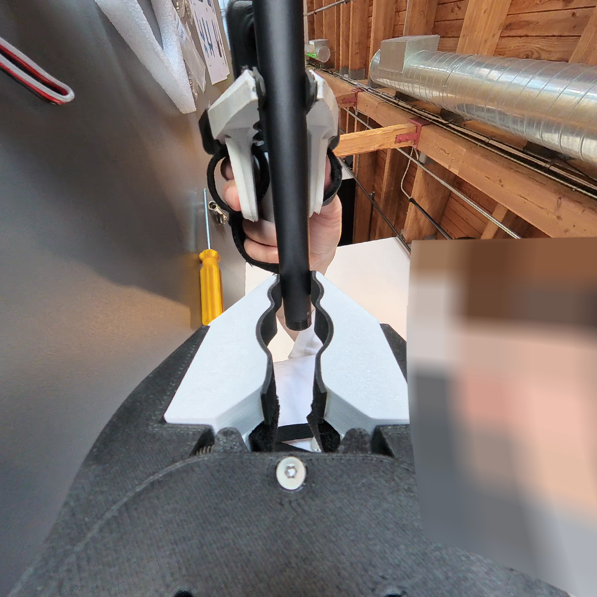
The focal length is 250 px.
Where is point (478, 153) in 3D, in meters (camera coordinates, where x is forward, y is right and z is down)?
(2.020, 1.451, -1.167)

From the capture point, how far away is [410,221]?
347.5 cm

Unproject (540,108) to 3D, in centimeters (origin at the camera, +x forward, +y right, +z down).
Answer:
(139.4, 134.8, -105.8)

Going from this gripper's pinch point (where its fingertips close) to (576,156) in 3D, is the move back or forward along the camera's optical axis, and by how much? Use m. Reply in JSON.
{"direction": "forward", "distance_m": 1.145}

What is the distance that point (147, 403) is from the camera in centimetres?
6.8

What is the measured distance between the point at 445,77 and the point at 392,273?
6.357 ft

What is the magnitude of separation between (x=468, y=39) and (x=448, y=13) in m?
0.97

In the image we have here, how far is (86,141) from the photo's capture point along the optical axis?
0.349 feet

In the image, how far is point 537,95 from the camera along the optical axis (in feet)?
4.62

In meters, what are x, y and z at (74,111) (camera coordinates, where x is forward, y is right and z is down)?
(0.102, -0.092, -0.077)

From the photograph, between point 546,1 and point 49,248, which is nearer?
point 49,248

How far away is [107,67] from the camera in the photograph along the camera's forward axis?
131 mm

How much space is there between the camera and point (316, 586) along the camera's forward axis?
38mm

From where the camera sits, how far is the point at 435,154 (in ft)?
8.24

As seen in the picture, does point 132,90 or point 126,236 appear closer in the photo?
point 126,236

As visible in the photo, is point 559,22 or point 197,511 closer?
point 197,511

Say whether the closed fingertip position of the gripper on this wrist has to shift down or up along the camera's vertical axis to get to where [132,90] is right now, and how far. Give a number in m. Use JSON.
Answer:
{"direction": "up", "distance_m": 0.113}

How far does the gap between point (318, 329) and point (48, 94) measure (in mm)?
130

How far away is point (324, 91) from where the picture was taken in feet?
0.31

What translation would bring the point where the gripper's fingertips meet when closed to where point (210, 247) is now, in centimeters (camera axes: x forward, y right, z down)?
(8.2, -8.2, -3.3)

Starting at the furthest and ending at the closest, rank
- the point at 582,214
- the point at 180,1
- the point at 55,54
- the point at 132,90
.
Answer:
the point at 582,214, the point at 180,1, the point at 132,90, the point at 55,54

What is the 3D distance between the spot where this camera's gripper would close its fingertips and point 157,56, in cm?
18.3

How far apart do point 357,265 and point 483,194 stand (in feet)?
5.01

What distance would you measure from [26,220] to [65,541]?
0.276 feet

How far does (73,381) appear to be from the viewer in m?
0.08

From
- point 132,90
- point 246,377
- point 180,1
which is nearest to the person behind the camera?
point 246,377

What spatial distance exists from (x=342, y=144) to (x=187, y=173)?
3031 millimetres
